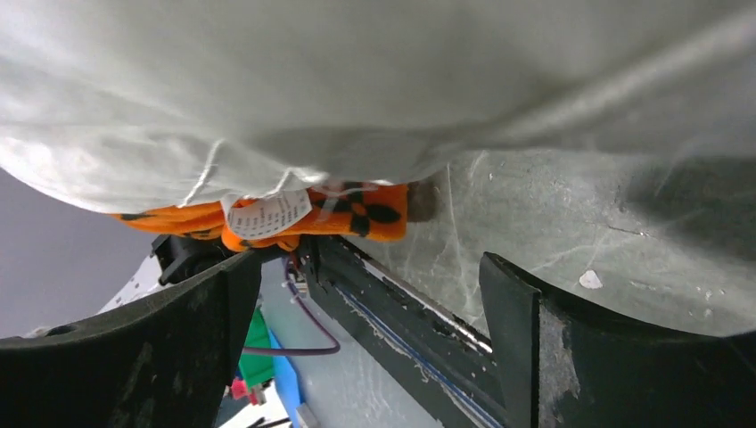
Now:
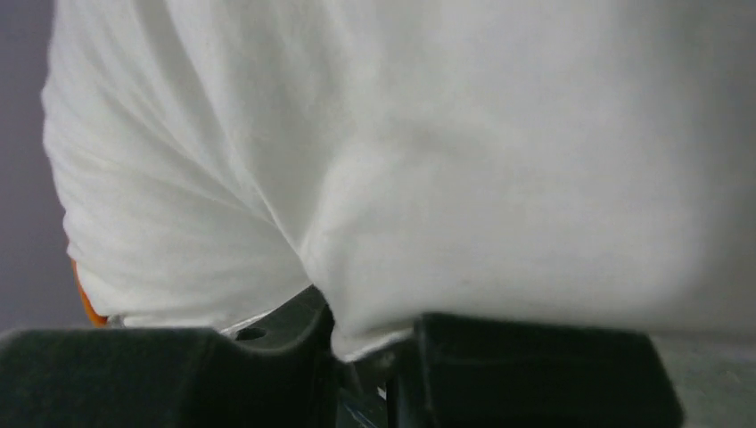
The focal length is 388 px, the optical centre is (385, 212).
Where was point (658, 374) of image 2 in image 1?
on the gripper
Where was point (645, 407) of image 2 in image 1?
on the gripper
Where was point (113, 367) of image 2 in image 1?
on the gripper
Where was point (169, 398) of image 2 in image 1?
on the gripper
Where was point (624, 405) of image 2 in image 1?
on the gripper
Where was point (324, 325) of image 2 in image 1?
on the gripper
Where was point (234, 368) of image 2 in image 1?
on the gripper
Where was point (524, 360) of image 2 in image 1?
on the gripper
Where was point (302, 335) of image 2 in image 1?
on the gripper
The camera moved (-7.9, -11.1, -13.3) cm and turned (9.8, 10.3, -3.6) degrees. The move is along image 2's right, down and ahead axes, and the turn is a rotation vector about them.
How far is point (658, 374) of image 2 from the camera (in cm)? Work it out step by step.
In image 1: it moves with the camera, so can't triangulate
Estimated depth ≈ 3.0 cm
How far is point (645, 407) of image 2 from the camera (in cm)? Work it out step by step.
In image 1: it moves with the camera, so can't triangulate
Estimated depth ≈ 2.9 cm
